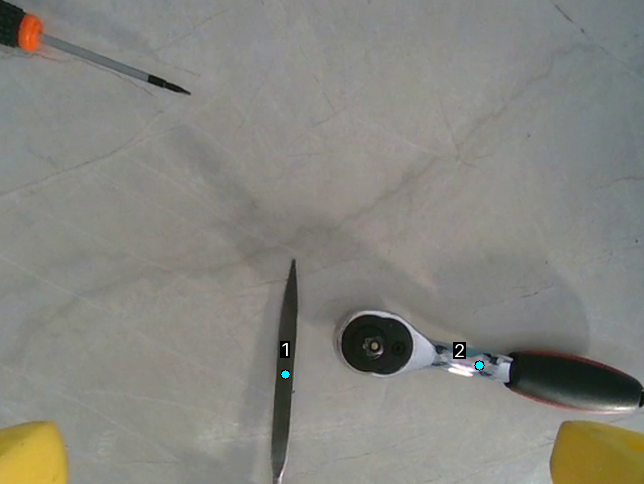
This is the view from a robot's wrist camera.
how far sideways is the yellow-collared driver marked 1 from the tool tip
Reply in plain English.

For the fingers to line up with the yellow-collared driver marked 1, the hand should shift 0.9 centimeters left.

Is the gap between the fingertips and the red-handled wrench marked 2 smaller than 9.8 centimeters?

no

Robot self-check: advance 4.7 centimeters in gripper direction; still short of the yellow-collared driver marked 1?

yes

